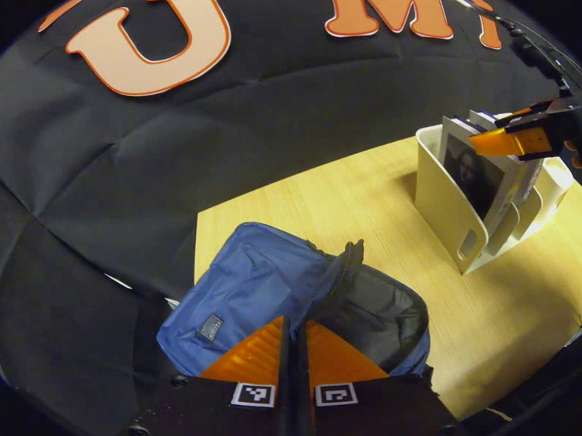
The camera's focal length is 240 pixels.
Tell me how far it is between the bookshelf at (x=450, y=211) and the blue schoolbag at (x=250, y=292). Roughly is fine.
15 inches
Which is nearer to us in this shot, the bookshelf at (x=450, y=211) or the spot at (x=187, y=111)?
the bookshelf at (x=450, y=211)
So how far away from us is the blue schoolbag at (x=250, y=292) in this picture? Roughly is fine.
14 inches
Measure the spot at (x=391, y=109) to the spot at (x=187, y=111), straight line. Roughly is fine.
20 inches
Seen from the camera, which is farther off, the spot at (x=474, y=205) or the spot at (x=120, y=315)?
the spot at (x=120, y=315)
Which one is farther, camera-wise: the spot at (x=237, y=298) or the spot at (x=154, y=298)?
the spot at (x=154, y=298)
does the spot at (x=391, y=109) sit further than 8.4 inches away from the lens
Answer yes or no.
yes
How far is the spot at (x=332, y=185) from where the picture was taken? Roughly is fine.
24 inches
